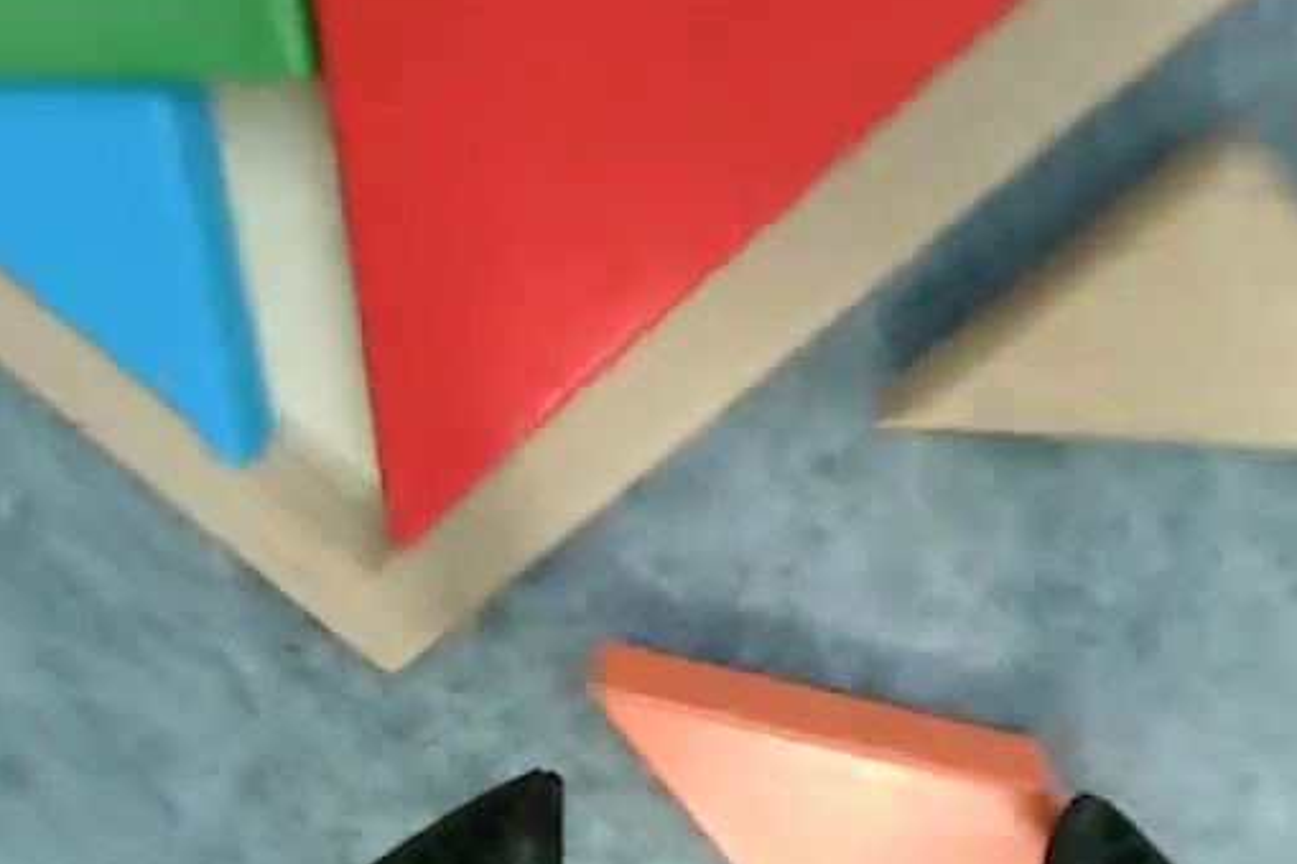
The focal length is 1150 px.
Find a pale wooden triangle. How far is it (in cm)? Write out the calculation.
Pixel: (1181, 363)
Edge pixels: (1149, 440), (1164, 165)
Apparent size = √((1164 − 1149)² + (440 − 165)²) = 275 px
Physical size ≈ 2.1 cm
Distance = focal length × physical size / apparent size = 1150 × 2.1 / 275 = 8.8 cm
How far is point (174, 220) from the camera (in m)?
0.097
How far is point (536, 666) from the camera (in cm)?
13.0
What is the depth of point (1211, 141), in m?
0.088
